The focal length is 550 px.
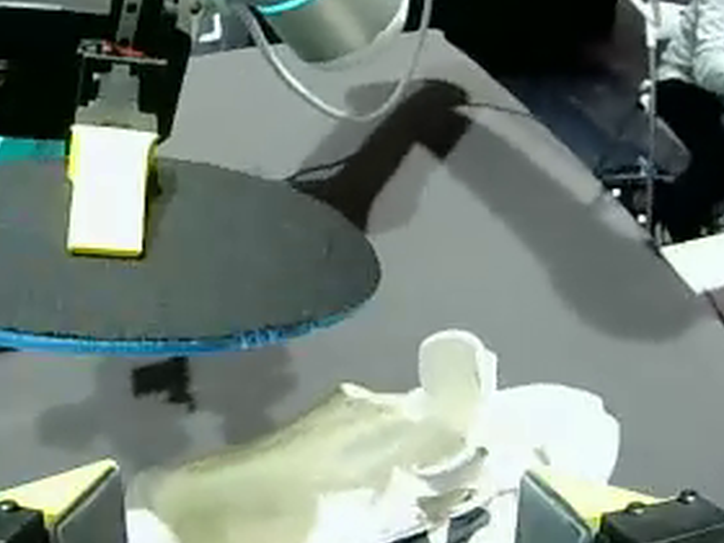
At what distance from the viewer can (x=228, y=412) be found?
372 mm

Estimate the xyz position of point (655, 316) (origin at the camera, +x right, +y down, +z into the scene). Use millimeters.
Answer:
(264, 40, 441)

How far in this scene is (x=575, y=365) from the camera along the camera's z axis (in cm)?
40.4

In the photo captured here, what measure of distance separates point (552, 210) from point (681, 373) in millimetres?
224

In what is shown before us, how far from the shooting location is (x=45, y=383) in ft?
1.241

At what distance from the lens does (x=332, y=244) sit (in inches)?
7.36

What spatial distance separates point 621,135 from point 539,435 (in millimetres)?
1892

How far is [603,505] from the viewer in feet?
0.276

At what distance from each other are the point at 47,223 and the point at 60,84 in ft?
0.319

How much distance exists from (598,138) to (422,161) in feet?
5.617

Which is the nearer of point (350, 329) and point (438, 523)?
point (438, 523)

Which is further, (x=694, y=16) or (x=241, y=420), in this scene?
(x=694, y=16)

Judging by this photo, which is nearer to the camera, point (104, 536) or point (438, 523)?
point (104, 536)

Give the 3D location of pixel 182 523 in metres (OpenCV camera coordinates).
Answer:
(-0.078, 0.111, 0.213)

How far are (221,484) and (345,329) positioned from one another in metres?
0.208

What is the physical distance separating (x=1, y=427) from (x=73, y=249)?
31.7 cm

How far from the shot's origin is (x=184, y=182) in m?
0.181

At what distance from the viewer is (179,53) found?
0.212m

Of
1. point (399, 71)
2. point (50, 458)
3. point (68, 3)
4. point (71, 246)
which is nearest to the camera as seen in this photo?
point (71, 246)

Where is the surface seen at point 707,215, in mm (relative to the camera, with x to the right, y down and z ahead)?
(995, -162, 1347)

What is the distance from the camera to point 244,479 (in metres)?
0.242

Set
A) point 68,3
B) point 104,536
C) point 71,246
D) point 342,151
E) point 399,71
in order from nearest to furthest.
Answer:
point 104,536 → point 71,246 → point 68,3 → point 342,151 → point 399,71

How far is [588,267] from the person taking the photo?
0.485 m
